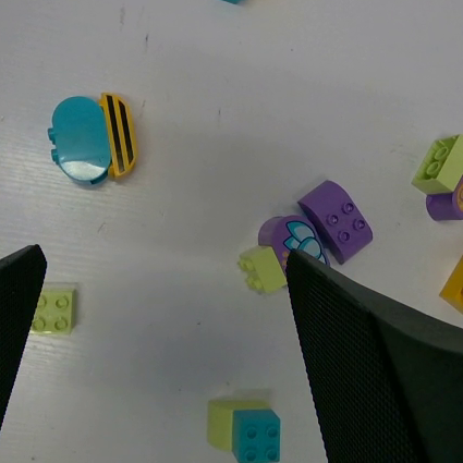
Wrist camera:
### Does the purple brick at pixel (449, 206) appear to the left or to the right of the lego at pixel (342, 228) in the frame?
Right

### In the wrist camera's frame, what's the left/right, up/down and forward/back translation from the lime green brick at pixel (258, 262) to the lego at pixel (342, 228)? (Unit: centimeters)
6.6cm right, 2.6cm up, 0.3cm forward

